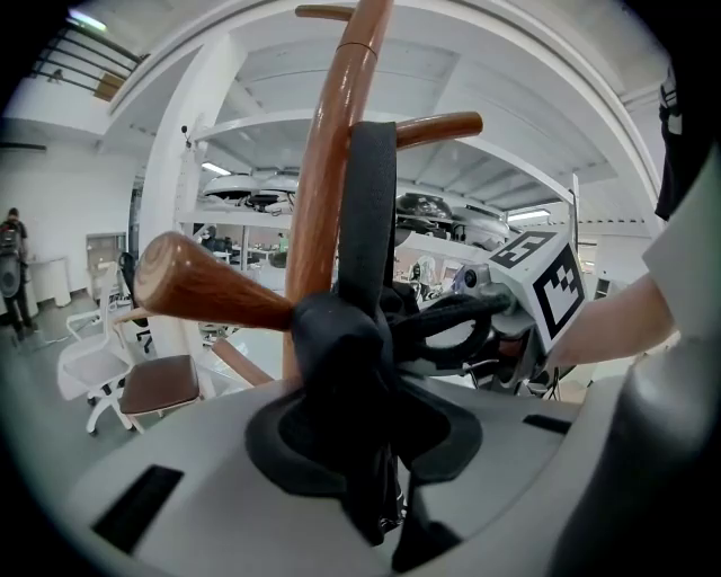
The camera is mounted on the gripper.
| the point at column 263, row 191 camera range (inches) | 25 |
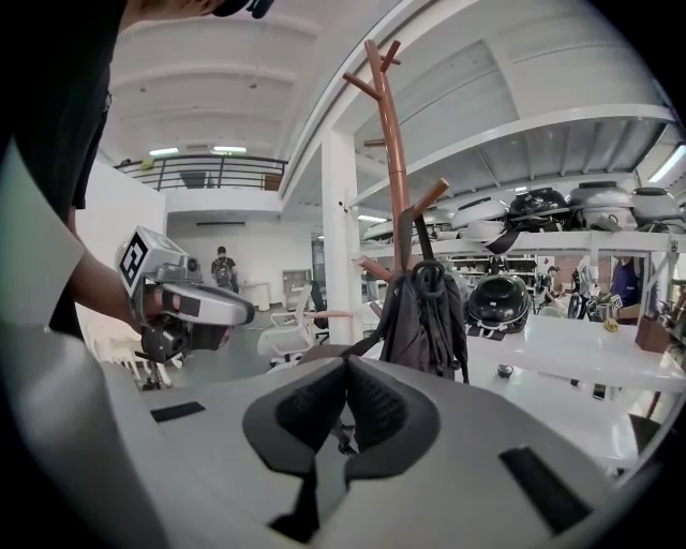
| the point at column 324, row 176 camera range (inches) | 58 |
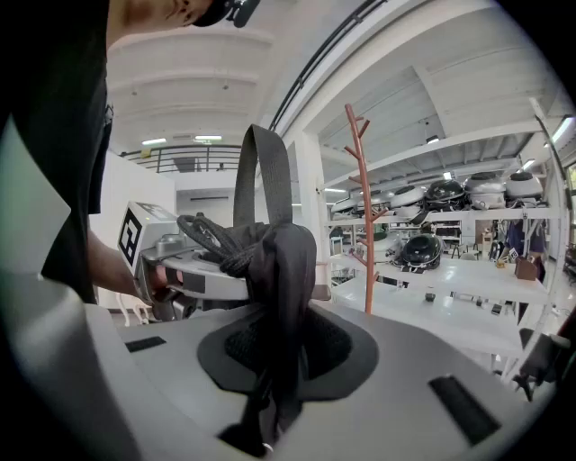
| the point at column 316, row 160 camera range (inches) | 68 |
